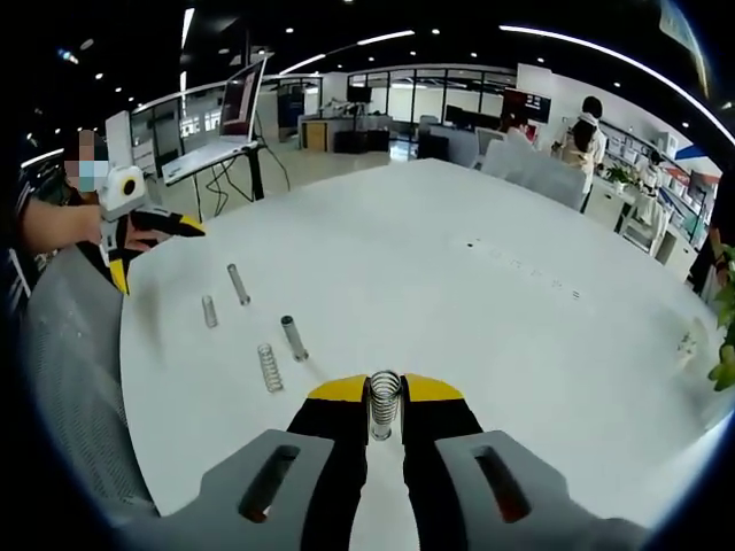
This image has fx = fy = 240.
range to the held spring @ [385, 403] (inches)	4
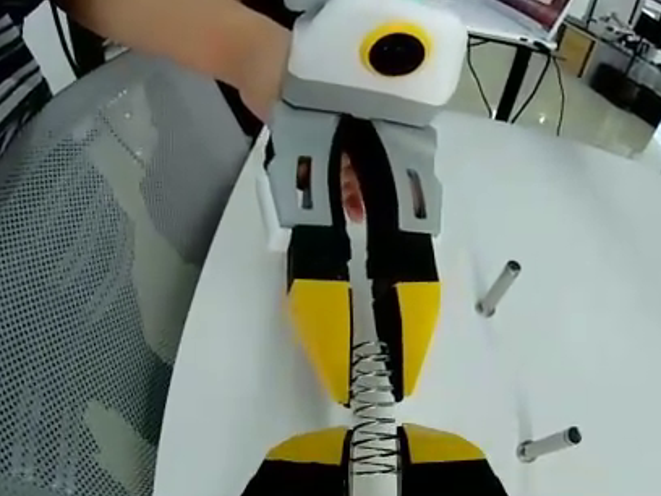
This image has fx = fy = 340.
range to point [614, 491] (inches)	5
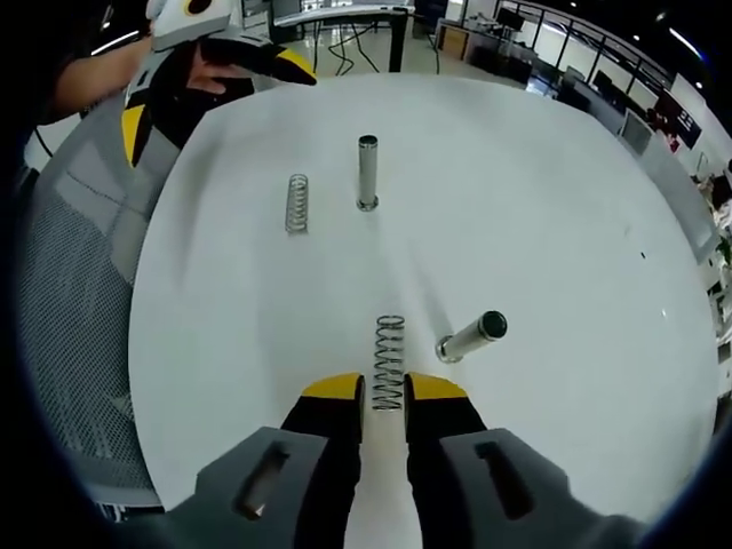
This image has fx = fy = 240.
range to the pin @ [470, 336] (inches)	4
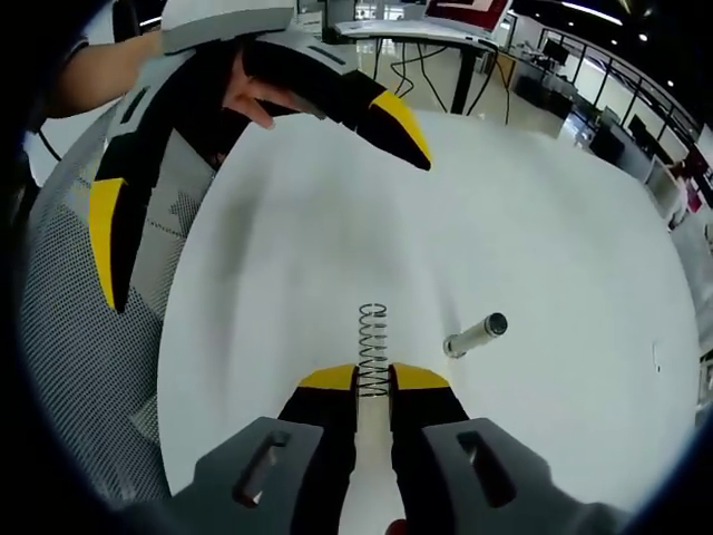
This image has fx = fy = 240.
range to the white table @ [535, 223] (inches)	8
